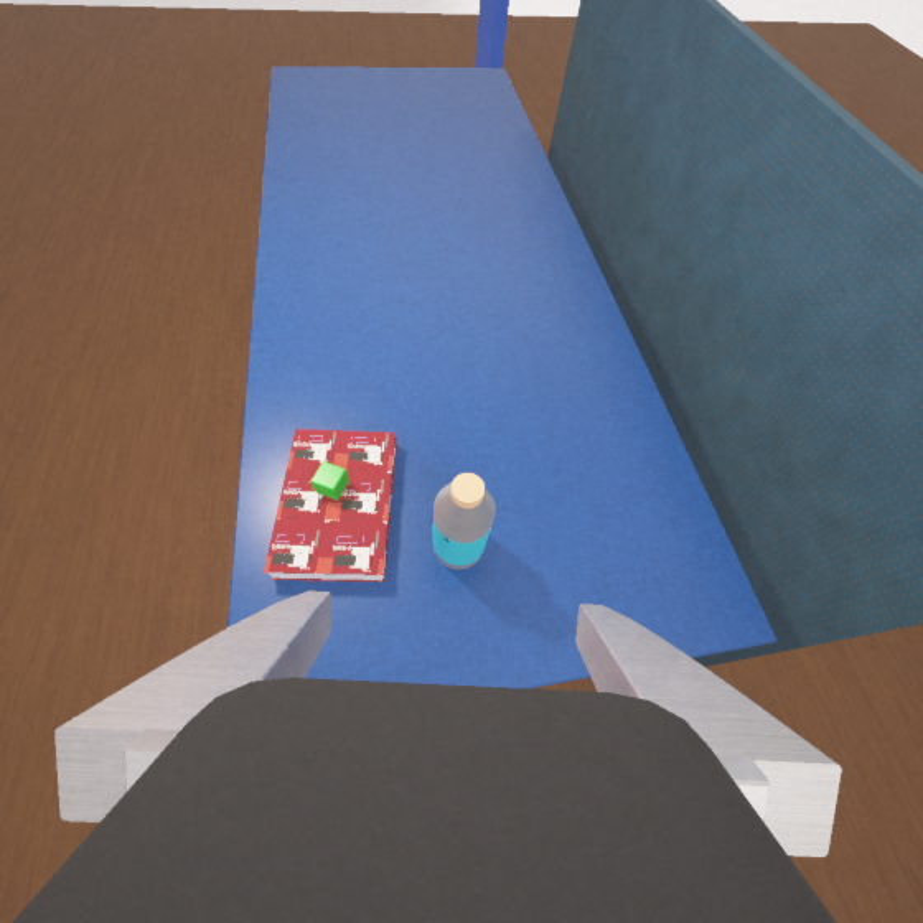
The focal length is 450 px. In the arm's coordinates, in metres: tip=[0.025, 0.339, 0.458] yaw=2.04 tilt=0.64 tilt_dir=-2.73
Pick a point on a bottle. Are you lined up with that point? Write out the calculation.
Bottle: pixel (462, 521)
Going straight down, the gripper lands at: (436, 688)
Gap right in the image ≈ 0.013 m
Gap up in the image ≈ 0.134 m
Image right, in the arm's axes = (cos(yaw), sin(yaw)) = (cos(2.04), sin(2.04)) = (-0.452, 0.892)
Image up, in the arm's axes = (-sin(yaw), cos(yaw)) = (-0.892, -0.452)
Move = gap right × image right + gap up × image up = 0.013 × (-0.452, 0.892) + 0.134 × (-0.892, -0.452) = (-0.125, -0.049) m
Goal = tip + move = (0.025, 0.339) + (-0.125, -0.049) = (-0.100, 0.290) m
Distance to move = √((-0.125)² + (-0.049)²) = 0.134 m
Lined up (within 0.02 m)? 0.134 ≥ 0.02, so no
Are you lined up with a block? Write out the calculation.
Block: pixel (330, 480)
Going straight down, the gripper lands at: (436, 688)
Gap right in the image ≈ -0.133 m
Gap up in the image ≈ 0.198 m
Image right, in the arm's axes = (cos(yaw), sin(yaw)) = (cos(2.04), sin(2.04)) = (-0.452, 0.892)
Image up, in the arm's axes = (-sin(yaw), cos(yaw)) = (-0.892, -0.452)
Move = gap right × image right + gap up × image up = -0.133 × (-0.452, 0.892) + 0.198 × (-0.892, -0.452) = (-0.117, -0.208) m
Goal = tip + move = (0.025, 0.339) + (-0.117, -0.208) = (-0.092, 0.131) m
Distance to move = √((-0.117)² + (-0.208)²) = 0.239 m
Lined up (within 0.02 m)? 0.239 ≥ 0.02, so no
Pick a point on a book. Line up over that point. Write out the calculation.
Book: pixel (332, 524)
Going straight down, the gripper lands at: (436, 688)
Gap right in the image ≈ -0.129 m
Gap up in the image ≈ 0.157 m
Image right, in the arm's axes = (cos(yaw), sin(yaw)) = (cos(2.04), sin(2.04)) = (-0.452, 0.892)
Image up, in the arm's axes = (-sin(yaw), cos(yaw)) = (-0.892, -0.452)
Move = gap right × image right + gap up × image up = -0.129 × (-0.452, 0.892) + 0.157 × (-0.892, -0.452) = (-0.082, -0.186) m
Goal = tip + move = (0.025, 0.339) + (-0.082, -0.186) = (-0.057, 0.153) m
Distance to move = √((-0.082)² + (-0.186)²) = 0.203 m
Lined up already (within 0.02 m)? 0.203 ≥ 0.02, so no
